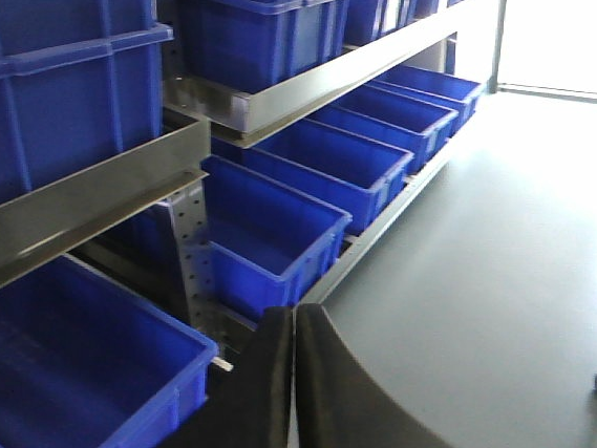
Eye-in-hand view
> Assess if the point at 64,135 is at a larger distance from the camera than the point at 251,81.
No
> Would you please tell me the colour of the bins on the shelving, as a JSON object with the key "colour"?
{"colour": "blue"}
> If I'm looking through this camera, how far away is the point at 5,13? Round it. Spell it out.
Fifty-two centimetres
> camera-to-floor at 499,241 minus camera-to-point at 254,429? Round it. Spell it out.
One hundred ninety centimetres
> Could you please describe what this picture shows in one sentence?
Open blue bins sit on metal shelving along the left side of a plain grey floor, with a dark, thin object in the foreground at the bottom of the view.
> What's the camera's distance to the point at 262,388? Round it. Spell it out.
Eight centimetres
